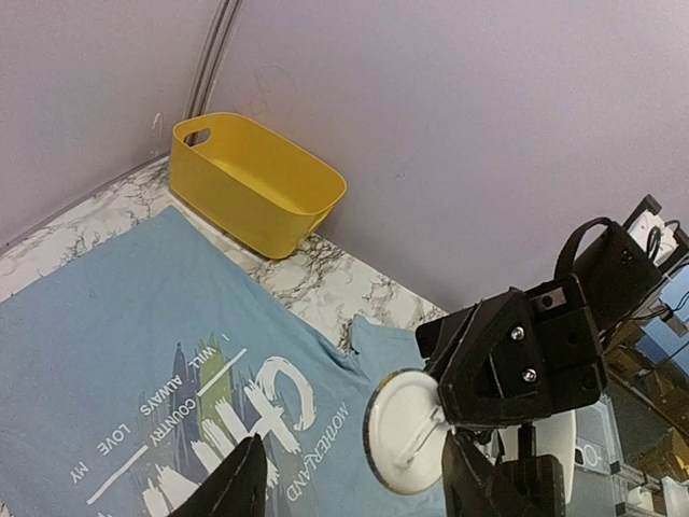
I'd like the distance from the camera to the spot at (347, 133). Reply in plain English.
Its depth is about 0.653 m.
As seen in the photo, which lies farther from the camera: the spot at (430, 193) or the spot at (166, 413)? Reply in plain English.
That would be the spot at (430, 193).
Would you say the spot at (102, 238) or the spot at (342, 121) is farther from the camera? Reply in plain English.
The spot at (342, 121) is farther.
